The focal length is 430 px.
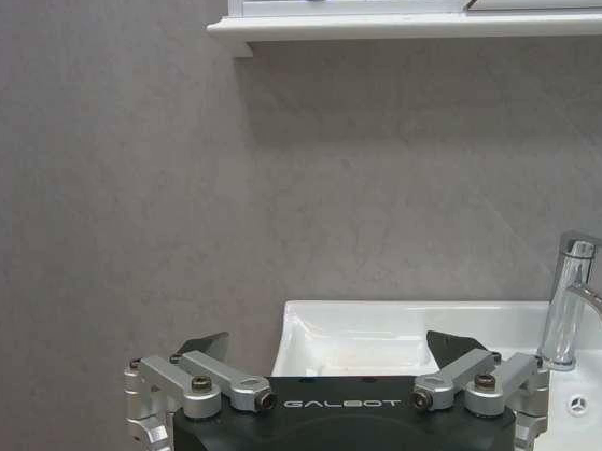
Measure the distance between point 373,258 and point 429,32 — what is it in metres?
0.318

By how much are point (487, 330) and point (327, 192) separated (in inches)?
12.56

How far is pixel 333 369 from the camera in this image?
1.946 feet

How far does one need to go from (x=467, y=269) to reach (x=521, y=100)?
0.834 feet

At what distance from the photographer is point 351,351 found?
1.987ft

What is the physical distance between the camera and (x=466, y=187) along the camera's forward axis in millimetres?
620

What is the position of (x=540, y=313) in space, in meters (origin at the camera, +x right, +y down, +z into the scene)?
(0.360, 0.133, 0.624)

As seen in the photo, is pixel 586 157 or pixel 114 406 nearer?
pixel 586 157

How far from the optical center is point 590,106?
0.589m

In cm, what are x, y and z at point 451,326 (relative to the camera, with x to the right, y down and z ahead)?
(22.7, 15.3, 62.8)

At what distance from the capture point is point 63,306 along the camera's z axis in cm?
69.6

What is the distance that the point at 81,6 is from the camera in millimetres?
609

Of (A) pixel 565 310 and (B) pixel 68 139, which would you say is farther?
(B) pixel 68 139

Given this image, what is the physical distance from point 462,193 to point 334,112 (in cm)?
22.2

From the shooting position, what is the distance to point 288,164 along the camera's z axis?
630mm

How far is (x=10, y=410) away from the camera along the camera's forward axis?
741 mm

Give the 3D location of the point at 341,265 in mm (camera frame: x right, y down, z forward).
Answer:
(63, 62, 653)

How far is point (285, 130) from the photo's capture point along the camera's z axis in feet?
2.039

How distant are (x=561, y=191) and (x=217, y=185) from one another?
0.509 metres

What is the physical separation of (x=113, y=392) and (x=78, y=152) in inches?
16.05

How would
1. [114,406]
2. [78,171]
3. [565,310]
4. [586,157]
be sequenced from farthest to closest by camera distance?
[114,406] > [78,171] > [586,157] > [565,310]

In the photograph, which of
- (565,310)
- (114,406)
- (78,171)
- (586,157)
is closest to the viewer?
(565,310)
